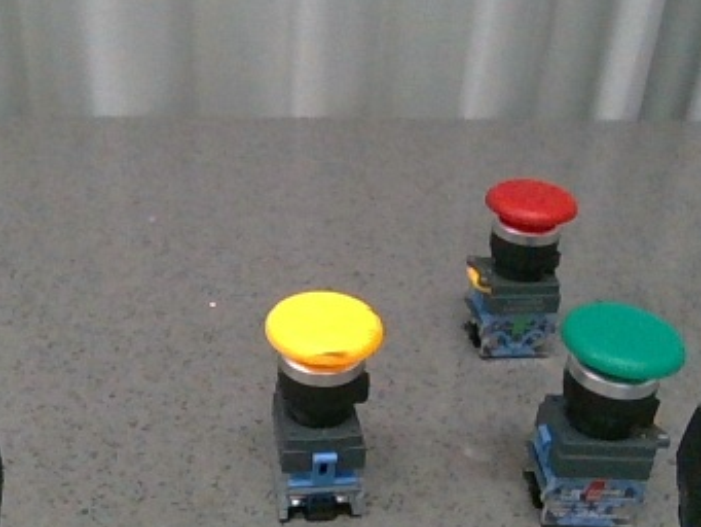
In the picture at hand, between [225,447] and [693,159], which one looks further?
[693,159]

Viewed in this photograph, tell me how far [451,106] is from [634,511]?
44.7 cm

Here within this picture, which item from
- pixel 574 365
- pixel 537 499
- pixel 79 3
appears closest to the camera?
pixel 574 365

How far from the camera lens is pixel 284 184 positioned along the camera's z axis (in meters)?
0.55

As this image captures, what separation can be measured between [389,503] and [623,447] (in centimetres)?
8.2

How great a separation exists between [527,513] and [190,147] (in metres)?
0.39

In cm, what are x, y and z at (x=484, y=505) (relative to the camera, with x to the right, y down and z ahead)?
(4.8, 8.8, 30.5)

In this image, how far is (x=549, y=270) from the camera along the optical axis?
373mm

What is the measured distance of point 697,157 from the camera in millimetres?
641

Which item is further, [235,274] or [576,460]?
[235,274]

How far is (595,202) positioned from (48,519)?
0.40m

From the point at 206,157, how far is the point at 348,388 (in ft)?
1.15

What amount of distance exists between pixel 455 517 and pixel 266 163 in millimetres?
339

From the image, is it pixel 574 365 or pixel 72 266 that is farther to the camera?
pixel 72 266

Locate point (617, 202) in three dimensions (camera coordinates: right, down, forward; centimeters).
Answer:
(17.2, -3.9, 55.6)

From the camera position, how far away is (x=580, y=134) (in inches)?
26.44

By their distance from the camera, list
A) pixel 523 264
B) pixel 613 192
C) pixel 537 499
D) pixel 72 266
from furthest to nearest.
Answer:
pixel 613 192 > pixel 72 266 > pixel 523 264 > pixel 537 499

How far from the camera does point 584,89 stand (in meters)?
0.70

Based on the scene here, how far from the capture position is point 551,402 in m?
0.30

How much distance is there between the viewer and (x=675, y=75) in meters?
0.71

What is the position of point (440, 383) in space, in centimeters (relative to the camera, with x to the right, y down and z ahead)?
(3.9, 5.3, 36.7)

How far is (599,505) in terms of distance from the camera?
29.2 centimetres

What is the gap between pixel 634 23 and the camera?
671 mm
